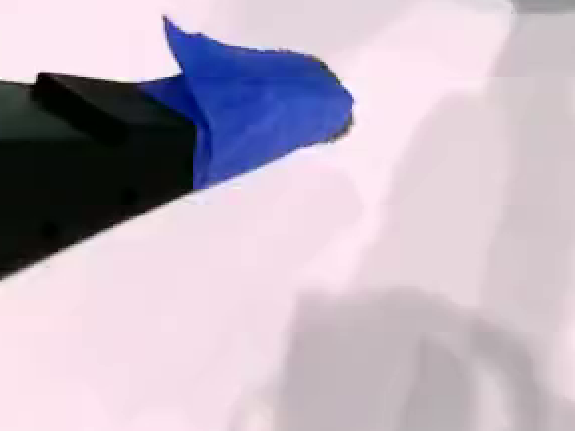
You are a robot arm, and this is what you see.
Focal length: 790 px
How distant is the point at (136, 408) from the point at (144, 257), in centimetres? 3.6 cm.
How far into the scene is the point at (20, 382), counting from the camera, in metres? 0.227 m.
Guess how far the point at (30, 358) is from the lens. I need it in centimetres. 22.5 cm.
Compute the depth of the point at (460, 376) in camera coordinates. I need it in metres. 0.137 m.
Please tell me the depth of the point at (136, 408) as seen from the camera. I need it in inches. 7.6 in.
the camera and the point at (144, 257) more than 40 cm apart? No.
